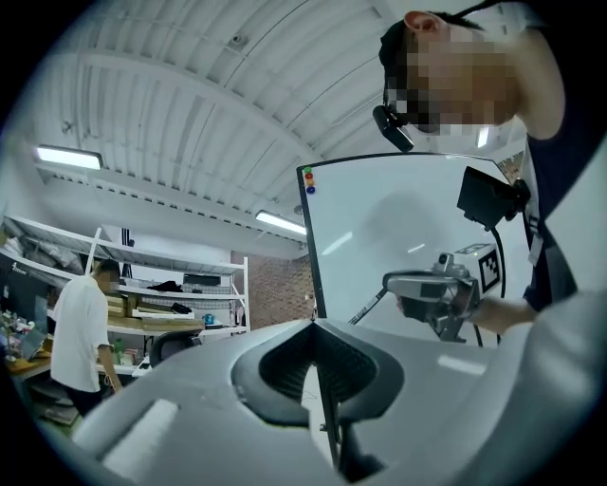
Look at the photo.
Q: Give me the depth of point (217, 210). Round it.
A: 2.0 m
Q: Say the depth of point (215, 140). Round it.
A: 1.1 m
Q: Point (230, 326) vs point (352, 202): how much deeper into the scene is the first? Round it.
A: 1.2 m
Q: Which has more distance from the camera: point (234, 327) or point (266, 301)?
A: point (266, 301)
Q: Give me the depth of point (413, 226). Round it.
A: 0.3 m
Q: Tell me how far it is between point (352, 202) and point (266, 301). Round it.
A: 4.4 m
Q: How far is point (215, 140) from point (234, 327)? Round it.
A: 2.1 m
